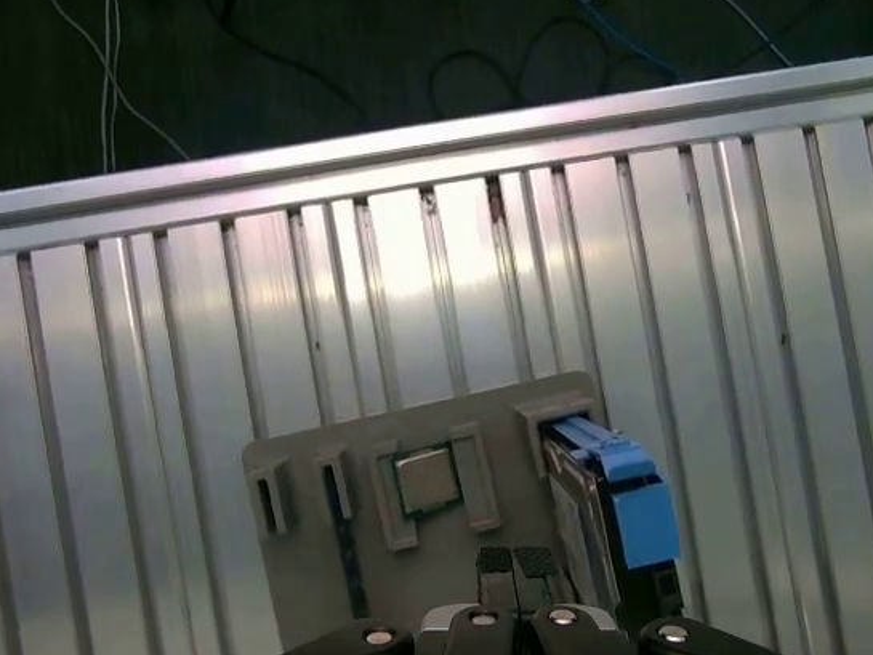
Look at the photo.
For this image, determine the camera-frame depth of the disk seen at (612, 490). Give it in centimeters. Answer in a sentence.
The disk seen at (612, 490) sits 22.1 cm from the camera.
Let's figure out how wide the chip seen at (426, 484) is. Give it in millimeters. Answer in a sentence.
A grasp on the chip seen at (426, 484) requires a jaw opening of about 31 mm.
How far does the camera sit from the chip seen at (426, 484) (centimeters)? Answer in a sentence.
The estimated depth of the chip seen at (426, 484) from the camera is 35.7 cm.
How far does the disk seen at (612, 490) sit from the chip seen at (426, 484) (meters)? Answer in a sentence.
Measured point to point, the chip seen at (426, 484) and the disk seen at (612, 490) are 0.158 m apart.
